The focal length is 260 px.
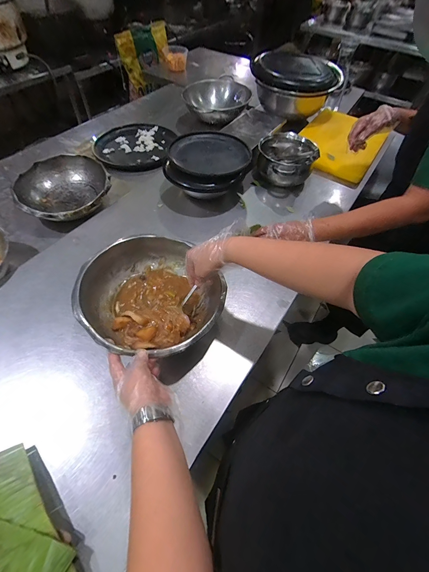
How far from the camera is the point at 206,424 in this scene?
0.483 m

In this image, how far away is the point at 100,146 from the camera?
117.2cm

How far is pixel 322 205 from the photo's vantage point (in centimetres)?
88.2

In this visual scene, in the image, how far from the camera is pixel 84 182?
0.950 meters

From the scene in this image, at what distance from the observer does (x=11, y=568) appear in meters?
0.358

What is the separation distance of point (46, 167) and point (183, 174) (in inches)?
20.80

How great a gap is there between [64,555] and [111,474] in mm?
100

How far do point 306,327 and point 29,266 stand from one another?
1447 millimetres

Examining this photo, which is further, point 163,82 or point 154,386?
point 163,82

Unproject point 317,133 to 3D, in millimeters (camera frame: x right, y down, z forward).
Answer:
(469, -696, 1200)

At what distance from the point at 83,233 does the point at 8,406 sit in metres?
0.457

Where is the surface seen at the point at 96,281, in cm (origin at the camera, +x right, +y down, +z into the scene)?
(-26.6, -1.0, 59.4)

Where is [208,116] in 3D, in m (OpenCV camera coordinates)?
(-0.026, -0.794, 1.231)

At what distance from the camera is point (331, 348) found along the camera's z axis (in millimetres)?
1574

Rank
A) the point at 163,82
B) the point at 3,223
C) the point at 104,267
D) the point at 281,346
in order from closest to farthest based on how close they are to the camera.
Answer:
the point at 104,267 → the point at 3,223 → the point at 281,346 → the point at 163,82

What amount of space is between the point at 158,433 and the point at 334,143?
4.259 ft

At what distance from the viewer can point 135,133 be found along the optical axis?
1250 millimetres

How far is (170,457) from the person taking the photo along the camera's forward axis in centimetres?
32.6

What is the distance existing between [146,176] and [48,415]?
2.884ft

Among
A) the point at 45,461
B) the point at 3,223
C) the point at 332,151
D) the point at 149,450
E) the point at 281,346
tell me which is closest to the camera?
the point at 149,450

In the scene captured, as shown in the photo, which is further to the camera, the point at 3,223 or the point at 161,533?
the point at 3,223

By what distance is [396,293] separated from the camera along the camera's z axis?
0.284m
